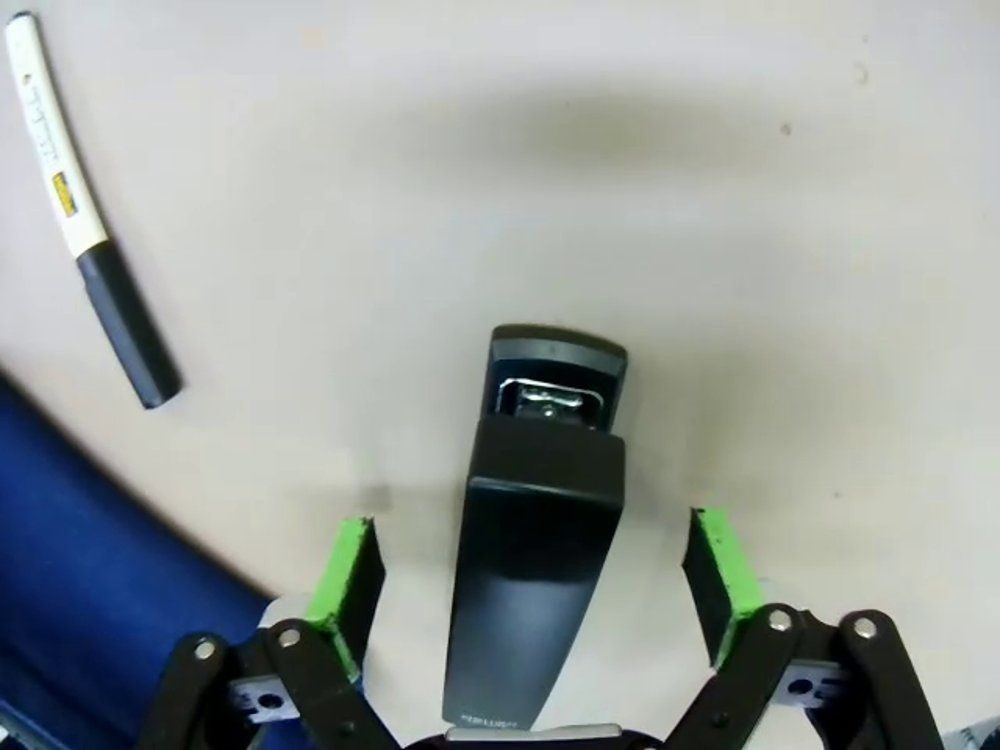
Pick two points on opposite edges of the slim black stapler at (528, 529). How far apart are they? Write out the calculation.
Actual size ≈ 3.1 cm
Opposite edges: (461, 521), (611, 539)
Size in pixels = √((611 − 461)² + (539 − 521)²) = 151 px
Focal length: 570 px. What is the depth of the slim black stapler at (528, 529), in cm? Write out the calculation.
Depth = focal length × actual size ÷ size in pixels = 570 × 3.1 ÷ 151 = 11.7 cm
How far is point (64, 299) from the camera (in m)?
0.144
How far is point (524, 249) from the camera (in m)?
0.129
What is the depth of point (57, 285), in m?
0.143
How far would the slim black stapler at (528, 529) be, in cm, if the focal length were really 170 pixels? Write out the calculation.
Depth = focal length × actual size ÷ size in pixels = 170 × 3.1 ÷ 151 = 3.5 cm
